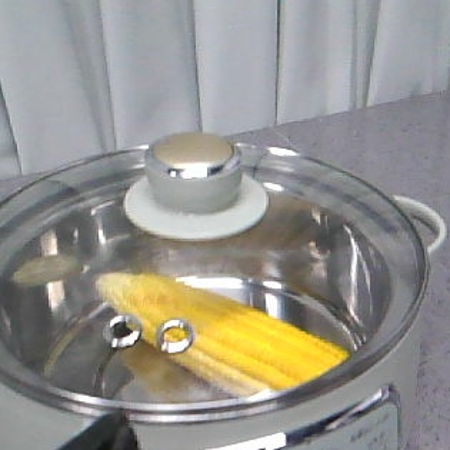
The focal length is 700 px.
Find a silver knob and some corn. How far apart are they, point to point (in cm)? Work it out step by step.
Silver knob: pixel (192, 166), depth ~ 31.9 cm
Corn: pixel (245, 352), depth ~ 37.3 cm
Offset across the image ~ 9.0 cm
Depth offset = 37.3 - 31.9 = 5.4 cm
Total distance = sqrt(offset across the image**2 + depth offset**2) = sqrt(9.0**2 + 5.4**2) = 10.5 cm
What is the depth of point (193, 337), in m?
0.386
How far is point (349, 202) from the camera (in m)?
0.418
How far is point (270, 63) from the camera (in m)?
0.770
